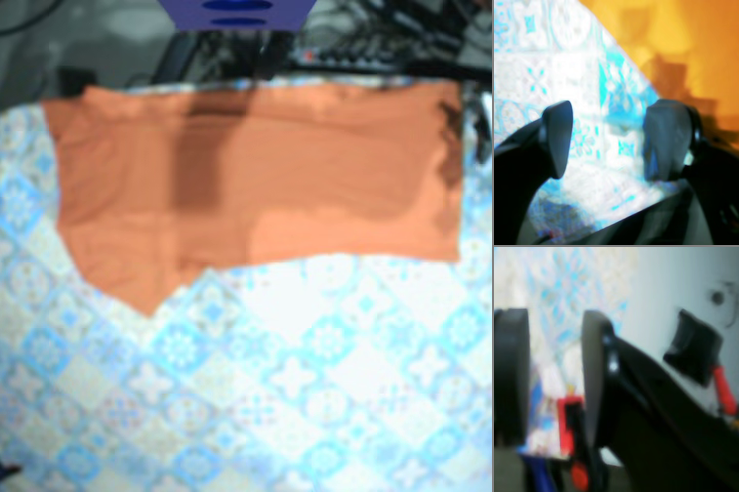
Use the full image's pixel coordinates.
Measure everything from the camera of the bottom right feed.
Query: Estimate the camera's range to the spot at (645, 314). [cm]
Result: Around 38.4 cm
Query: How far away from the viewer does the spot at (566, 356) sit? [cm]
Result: Around 30.4 cm
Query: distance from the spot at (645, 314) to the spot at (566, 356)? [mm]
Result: Around 123 mm
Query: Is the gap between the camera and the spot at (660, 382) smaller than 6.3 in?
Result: Yep
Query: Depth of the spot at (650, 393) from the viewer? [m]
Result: Around 0.082 m
